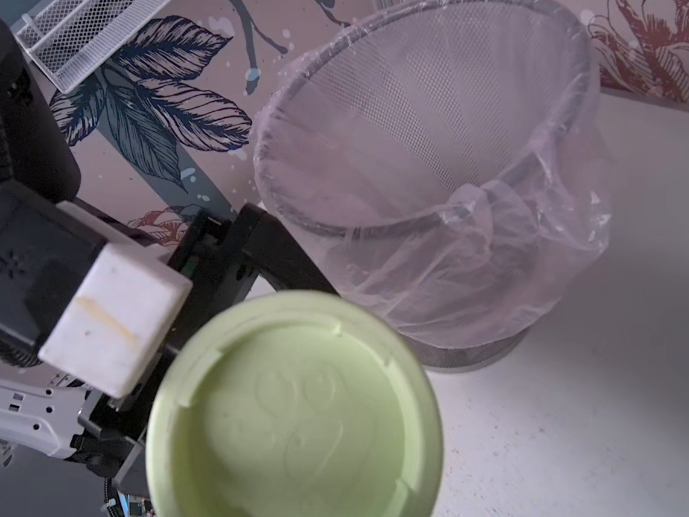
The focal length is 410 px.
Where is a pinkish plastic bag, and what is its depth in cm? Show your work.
Pixel: (523, 256)
Edge pixels: (259, 191), (608, 156)
Span in pixels = √((608 - 259)² + (191 - 156)²) = 351 px
Real span ≈ 22.5 cm
Depth = focal length × real span / span in pixels = 410 × 22.5 / 351 = 26.3 cm
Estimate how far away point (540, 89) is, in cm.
30.9
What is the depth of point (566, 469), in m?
0.379
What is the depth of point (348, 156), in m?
0.406
